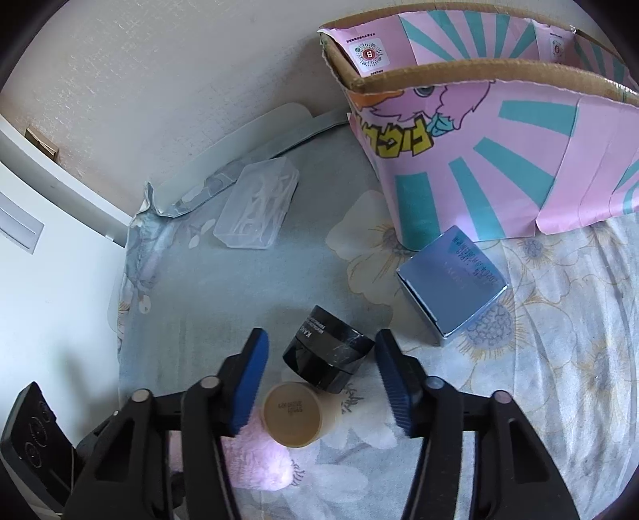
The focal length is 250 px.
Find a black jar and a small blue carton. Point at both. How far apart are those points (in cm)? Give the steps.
Black jar: pixel (328, 353), depth ≈ 10.4 cm
Small blue carton: pixel (451, 284), depth ≈ 9.2 cm
Gap across the image ≈ 5.9 cm
Depth gap = 10.4 - 9.2 = 1.2 cm
Distance = √(gap across the image² + depth gap²) = √(5.9² + 1.2²) = 6.0 cm
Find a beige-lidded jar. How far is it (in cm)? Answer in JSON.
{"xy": [291, 419], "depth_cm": 10.4}
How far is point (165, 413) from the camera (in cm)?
6.0
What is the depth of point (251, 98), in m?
0.199
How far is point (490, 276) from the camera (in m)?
0.085
